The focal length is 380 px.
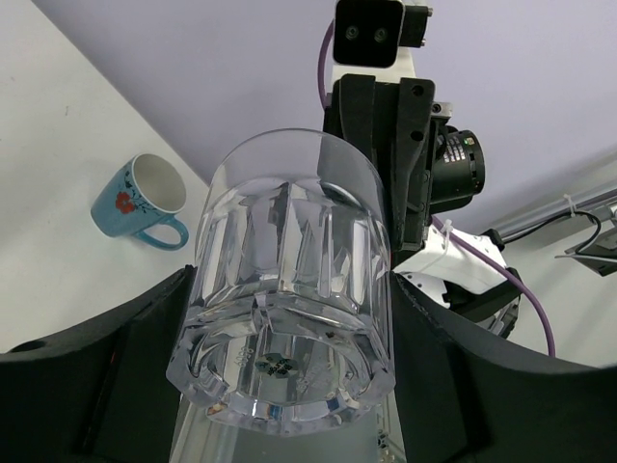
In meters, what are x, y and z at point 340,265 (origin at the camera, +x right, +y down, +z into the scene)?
(0.010, 0.009, 0.109)

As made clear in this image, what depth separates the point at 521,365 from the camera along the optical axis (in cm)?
6.3

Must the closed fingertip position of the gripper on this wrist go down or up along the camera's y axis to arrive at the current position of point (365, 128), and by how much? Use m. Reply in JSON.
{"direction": "up", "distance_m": 0.073}

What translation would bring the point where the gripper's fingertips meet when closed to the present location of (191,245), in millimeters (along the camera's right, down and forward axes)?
(-179, 1, 453)

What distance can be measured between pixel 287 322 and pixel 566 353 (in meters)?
1.354

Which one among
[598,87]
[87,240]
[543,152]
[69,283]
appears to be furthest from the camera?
[543,152]

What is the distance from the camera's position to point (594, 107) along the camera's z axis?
2.112 ft

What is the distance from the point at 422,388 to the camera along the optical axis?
9.7 centimetres

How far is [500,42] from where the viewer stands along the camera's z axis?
0.588 metres

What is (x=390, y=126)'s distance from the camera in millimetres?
212

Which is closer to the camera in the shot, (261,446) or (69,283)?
(69,283)

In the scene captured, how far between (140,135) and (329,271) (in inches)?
23.71

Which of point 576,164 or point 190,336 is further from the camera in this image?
point 576,164

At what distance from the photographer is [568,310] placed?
1.034 meters

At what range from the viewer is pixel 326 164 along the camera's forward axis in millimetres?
135

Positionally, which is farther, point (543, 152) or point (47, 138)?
point (543, 152)

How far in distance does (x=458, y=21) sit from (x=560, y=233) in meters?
0.496

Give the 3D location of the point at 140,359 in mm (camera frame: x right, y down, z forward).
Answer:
(-42, 31, 94)

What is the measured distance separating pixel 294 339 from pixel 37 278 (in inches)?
15.56

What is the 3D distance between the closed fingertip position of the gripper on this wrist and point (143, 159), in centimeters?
37.6

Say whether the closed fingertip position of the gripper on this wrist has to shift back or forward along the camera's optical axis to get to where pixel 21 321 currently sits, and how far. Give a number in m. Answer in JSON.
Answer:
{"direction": "forward", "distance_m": 0.209}

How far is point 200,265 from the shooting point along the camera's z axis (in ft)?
0.396

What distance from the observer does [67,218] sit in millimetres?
443

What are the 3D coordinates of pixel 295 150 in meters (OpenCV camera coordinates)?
(-0.004, -0.030, 0.137)

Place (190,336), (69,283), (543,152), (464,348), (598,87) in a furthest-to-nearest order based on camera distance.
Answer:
(543,152) > (598,87) > (69,283) > (190,336) > (464,348)

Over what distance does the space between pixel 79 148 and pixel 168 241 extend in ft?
0.561

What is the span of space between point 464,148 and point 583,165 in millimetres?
581
